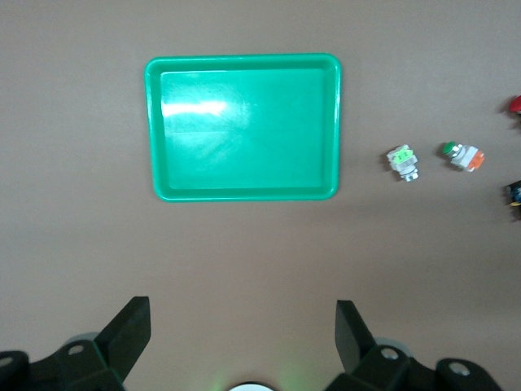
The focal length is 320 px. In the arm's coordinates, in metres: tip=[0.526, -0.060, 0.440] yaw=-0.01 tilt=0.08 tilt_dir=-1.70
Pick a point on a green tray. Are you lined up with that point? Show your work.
Green tray: pixel (244, 194)
Going straight down, the gripper lands at: (259, 194)
Gap right in the picture ~ -0.028 m
Gap up in the picture ~ 0.000 m
Picture right, in the arm's axes = (cos(yaw), sin(yaw)) = (cos(-0.01), sin(-0.01)) = (1.000, -0.010)
Picture up, in the arm's axes = (-sin(yaw), cos(yaw)) = (0.010, 1.000)
Move = gap right * picture right + gap up * picture up = -0.028 * (1.000, -0.010) + 0.000 * (0.010, 1.000) = (-0.028, 0.000) m
Goal = tip + move = (0.526, -0.060) + (-0.028, 0.000) = (0.498, -0.060) m
Length of the move = sqrt((-0.028)**2 + 0.000**2) = 0.028 m
Lined up (within 0.02 m)? 0.028 >= 0.02, so no
